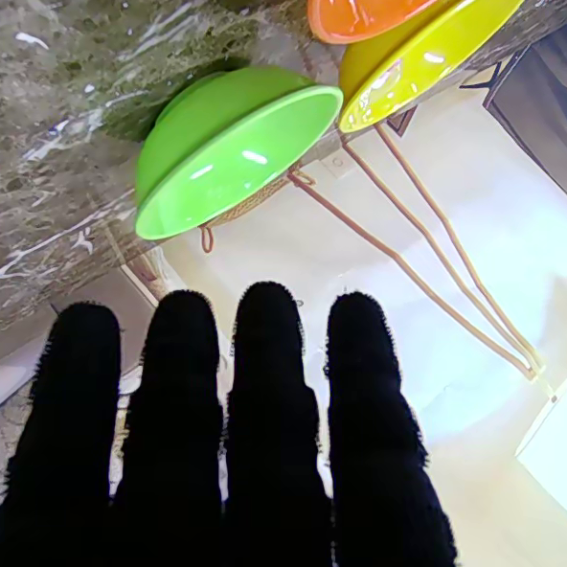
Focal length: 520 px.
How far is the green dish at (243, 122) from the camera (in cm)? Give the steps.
Physical span: about 11.1 cm
Edge pixels: (137, 197), (309, 79)
Span in the image = sqrt((309 - 137)^2 + (197 - 79)^2) = 209 px
Depth = focal length * physical span / span in the image = 520 * 11.1 / 209 = 27.6 cm
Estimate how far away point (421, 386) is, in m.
0.719
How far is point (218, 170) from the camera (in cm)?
34.9
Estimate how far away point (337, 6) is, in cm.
20.5
